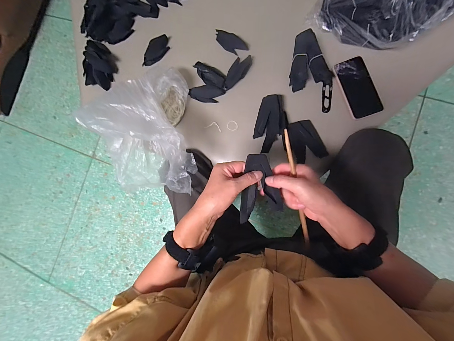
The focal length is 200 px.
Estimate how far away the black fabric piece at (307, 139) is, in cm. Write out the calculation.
Edge pixels: (290, 123), (304, 163)
Physical size ≈ 10.8 cm
Size in pixels = √((304 − 290)² + (163 − 123)²) = 42 px
Depth = focal length × physical size / size in pixels = 200 × 10.8 / 42 = 51.4 cm
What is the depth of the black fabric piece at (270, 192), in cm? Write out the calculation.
Edge pixels: (248, 155), (248, 220)
Physical size ≈ 11.3 cm
Size in pixels = 220 − 155 = 65 px
Depth = focal length × physical size / size in pixels = 200 × 11.3 / 65 = 34.8 cm
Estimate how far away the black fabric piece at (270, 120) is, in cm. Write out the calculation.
Edge pixels: (279, 94), (263, 153)
Physical size ≈ 16.1 cm
Size in pixels = √((279 − 263)² + (153 − 94)²) = 61 px
Depth = focal length × physical size / size in pixels = 200 × 16.1 / 61 = 52.8 cm
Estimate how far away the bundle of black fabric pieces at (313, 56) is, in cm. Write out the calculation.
Edge pixels: (302, 31), (302, 89)
Physical size ≈ 14.6 cm
Size in pixels = 89 − 31 = 58 px
Depth = focal length × physical size / size in pixels = 200 × 14.6 / 58 = 50.3 cm
